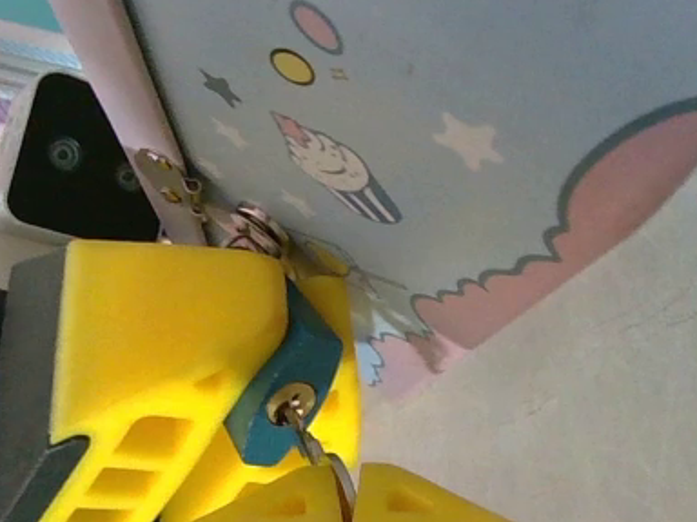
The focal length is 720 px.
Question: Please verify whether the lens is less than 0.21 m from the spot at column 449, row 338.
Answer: yes

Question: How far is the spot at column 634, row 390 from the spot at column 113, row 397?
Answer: about 0.151 m

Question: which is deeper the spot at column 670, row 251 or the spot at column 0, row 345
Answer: the spot at column 670, row 251

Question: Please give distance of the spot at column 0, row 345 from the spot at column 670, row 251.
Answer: about 0.168 m

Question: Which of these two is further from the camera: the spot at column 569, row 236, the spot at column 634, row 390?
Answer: the spot at column 634, row 390

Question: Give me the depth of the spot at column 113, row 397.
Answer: about 0.103 m

